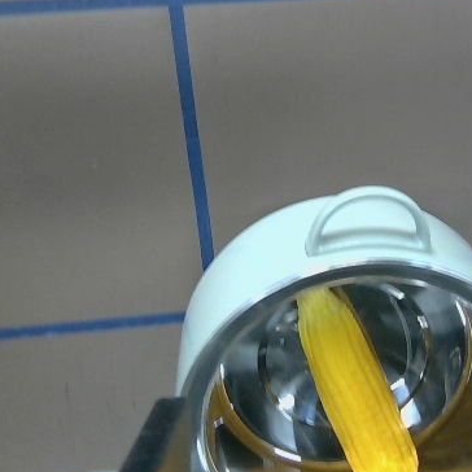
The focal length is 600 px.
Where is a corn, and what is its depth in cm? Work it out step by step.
Position in the image: (350, 383)
Opposite edges: (323, 404), (384, 378)
Size in the image = √((384 − 323)² + (404 − 378)²) = 66 px
Physical size ≈ 4.6 cm
Depth = focal length × physical size ÷ size in the image = 600 × 4.6 ÷ 66 = 41.8 cm
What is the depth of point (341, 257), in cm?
33.6
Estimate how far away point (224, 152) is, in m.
0.445
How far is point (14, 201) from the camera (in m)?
0.442
